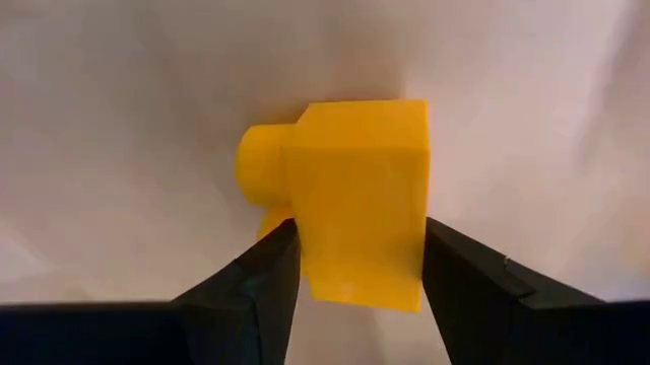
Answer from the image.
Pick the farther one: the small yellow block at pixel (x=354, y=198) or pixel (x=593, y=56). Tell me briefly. It's pixel (x=593, y=56).
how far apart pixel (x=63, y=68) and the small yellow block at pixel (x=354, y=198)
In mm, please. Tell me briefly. That's roughly 97 millimetres.
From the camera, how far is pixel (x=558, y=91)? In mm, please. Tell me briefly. Approximately 118 millimetres.
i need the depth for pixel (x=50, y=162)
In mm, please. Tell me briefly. The depth is 118 millimetres.
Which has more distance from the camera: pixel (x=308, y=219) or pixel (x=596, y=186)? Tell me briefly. Pixel (x=596, y=186) is further.
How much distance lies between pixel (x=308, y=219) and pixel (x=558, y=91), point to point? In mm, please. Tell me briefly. Best guess: 102 millimetres.
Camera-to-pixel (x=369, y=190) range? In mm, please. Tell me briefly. Somewhere near 87 millimetres.
